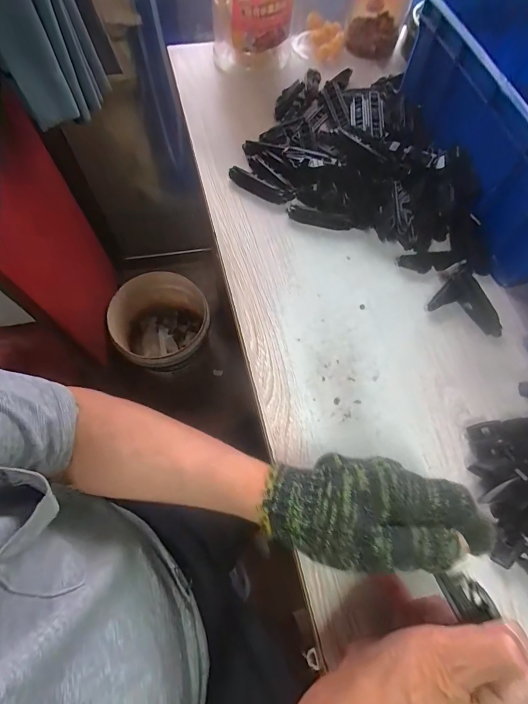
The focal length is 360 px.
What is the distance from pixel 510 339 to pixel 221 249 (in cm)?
33.8

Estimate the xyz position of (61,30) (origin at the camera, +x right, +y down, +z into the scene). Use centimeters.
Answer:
(-23.9, -37.9, 42.1)

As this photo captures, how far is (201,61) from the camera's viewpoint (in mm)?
598

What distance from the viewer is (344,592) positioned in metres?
0.29

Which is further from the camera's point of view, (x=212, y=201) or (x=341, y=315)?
(x=212, y=201)

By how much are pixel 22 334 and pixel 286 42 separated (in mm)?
642

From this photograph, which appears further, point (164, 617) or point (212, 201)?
point (212, 201)

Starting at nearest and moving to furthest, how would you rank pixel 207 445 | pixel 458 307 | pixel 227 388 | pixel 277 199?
1. pixel 207 445
2. pixel 458 307
3. pixel 277 199
4. pixel 227 388

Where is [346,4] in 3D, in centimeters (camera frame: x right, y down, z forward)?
(12.0, -50.3, 51.7)

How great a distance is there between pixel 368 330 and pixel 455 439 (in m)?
0.14

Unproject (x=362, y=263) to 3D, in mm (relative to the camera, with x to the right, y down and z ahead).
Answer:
(116, -104, 421)

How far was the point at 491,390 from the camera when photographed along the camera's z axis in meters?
0.37

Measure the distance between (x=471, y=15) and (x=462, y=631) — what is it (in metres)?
0.65

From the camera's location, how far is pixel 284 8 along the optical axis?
47.3 cm

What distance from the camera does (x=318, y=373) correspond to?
0.37 metres

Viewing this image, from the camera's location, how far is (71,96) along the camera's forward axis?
0.55 metres

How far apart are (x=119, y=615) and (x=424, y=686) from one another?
0.21m

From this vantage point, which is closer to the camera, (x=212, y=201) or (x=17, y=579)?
(x=17, y=579)

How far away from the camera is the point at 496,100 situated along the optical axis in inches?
14.11

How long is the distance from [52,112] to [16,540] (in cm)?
67.5

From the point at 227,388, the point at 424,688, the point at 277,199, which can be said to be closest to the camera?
the point at 424,688

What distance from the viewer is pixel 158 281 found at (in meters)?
1.02

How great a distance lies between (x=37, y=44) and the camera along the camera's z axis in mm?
472
